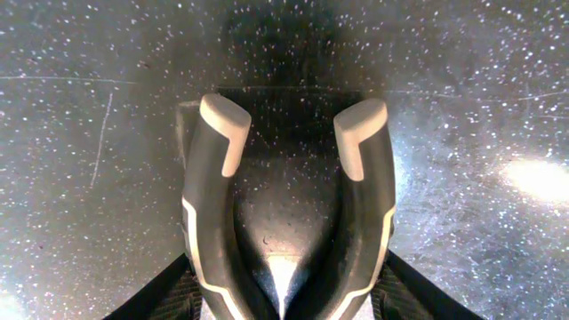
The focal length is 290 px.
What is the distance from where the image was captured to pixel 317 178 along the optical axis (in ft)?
0.285

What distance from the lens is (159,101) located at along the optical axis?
0.077 meters

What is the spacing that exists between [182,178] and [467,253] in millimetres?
99

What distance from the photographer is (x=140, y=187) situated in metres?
0.086

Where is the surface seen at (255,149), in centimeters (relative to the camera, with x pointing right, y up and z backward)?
(-0.7, 0.3, -8.3)

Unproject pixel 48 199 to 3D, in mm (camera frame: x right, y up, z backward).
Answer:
(-70, -12, -87)

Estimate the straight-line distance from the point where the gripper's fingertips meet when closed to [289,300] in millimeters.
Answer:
16

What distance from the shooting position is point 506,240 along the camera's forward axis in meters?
0.098

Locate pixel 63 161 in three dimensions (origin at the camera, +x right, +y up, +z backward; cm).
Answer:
(-6.2, 0.0, -8.2)

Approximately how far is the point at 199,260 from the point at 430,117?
7.5 cm

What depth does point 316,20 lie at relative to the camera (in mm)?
70

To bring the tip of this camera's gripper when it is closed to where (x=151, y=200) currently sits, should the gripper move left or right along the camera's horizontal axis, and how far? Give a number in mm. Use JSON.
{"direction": "left", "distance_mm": 39}

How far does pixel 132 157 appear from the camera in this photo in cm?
8.2

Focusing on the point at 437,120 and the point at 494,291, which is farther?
the point at 494,291

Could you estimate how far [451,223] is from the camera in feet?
0.310

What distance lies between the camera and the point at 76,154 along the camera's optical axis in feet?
0.268

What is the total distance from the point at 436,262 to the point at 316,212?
4.9cm

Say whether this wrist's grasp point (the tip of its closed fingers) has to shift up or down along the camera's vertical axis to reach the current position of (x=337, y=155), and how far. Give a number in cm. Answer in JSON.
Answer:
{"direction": "up", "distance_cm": 3.7}

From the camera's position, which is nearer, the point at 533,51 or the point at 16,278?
the point at 533,51

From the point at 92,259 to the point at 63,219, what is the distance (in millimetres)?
17

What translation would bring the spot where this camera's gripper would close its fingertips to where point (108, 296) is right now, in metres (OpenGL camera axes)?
(-0.061, -0.013, -0.006)

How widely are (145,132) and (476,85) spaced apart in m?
0.092

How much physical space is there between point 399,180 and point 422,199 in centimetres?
1.1

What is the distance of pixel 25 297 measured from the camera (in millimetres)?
101

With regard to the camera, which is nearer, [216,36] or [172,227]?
[216,36]
